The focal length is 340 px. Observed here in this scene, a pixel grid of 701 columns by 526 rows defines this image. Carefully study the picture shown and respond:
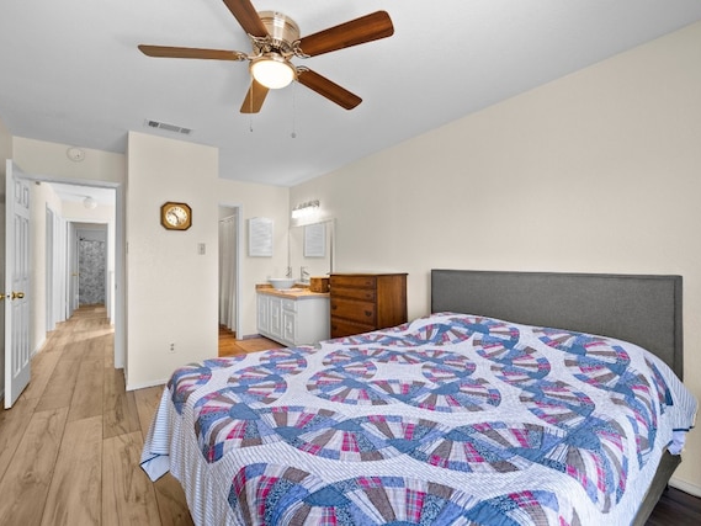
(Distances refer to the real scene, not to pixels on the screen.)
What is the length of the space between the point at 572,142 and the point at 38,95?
3.81 m

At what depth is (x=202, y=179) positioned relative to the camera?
3.63 meters

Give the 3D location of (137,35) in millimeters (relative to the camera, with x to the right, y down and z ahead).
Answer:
(-1170, -1250, 1855)

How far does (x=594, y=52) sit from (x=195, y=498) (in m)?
3.02

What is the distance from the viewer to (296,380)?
5.28 ft

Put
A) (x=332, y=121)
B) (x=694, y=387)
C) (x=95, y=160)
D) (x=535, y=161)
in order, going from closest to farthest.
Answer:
1. (x=694, y=387)
2. (x=535, y=161)
3. (x=332, y=121)
4. (x=95, y=160)

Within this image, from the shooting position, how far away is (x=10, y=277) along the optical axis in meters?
2.69

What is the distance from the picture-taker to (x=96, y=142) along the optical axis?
11.1ft

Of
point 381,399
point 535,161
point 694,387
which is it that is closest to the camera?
point 381,399

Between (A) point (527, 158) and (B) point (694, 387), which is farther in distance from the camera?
(A) point (527, 158)

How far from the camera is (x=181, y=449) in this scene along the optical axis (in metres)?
1.41

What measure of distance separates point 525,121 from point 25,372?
4.87m

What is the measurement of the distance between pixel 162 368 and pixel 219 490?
9.36 feet

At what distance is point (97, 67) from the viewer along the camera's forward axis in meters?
2.14

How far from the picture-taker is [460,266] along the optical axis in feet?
9.78

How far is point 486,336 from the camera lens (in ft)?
7.49

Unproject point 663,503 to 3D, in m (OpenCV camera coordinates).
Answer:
(1.62, 1.25, 1.83)

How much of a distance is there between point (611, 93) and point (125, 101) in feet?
11.1

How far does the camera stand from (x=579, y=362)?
1.83 metres

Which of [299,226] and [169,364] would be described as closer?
[169,364]

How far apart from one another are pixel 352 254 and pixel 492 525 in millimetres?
3566

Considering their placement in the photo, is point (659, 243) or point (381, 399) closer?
point (381, 399)

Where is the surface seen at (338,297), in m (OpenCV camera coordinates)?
(-0.14, 0.38, 3.76)
